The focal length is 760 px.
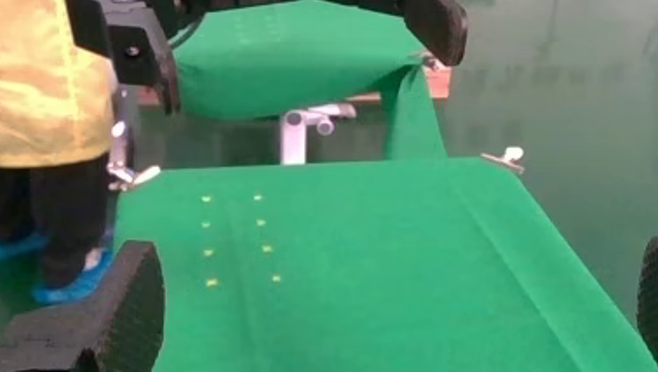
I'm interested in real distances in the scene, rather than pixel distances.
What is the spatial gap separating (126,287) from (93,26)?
0.198m

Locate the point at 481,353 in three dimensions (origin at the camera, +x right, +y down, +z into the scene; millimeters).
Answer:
(165, 182, 810)

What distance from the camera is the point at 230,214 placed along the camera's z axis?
1064mm

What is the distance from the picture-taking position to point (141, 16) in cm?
28.1

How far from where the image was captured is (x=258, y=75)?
1690 mm

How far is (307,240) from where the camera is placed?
3.301 feet

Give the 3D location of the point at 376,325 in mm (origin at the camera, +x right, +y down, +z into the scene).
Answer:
(55, 159, 856)

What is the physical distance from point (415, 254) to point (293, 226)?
0.175 metres

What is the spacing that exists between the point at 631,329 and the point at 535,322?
0.105 meters

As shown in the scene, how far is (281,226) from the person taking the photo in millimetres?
1036

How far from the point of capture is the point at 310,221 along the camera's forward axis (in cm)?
104.5

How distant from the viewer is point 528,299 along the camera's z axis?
88.7 cm

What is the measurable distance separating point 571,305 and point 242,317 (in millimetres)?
384

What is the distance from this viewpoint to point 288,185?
112.7 centimetres

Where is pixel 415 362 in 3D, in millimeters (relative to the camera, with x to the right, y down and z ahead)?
(92, 189, 802)

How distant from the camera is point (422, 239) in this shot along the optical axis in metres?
0.998
